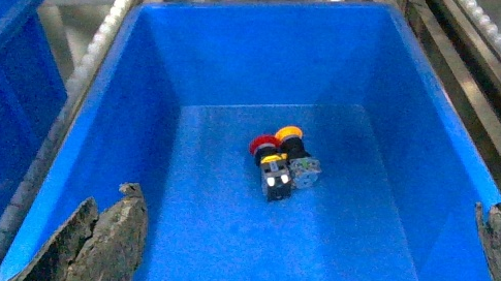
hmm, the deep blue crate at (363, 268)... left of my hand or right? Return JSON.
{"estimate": "right"}
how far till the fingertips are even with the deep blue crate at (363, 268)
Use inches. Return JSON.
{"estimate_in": 8.5}
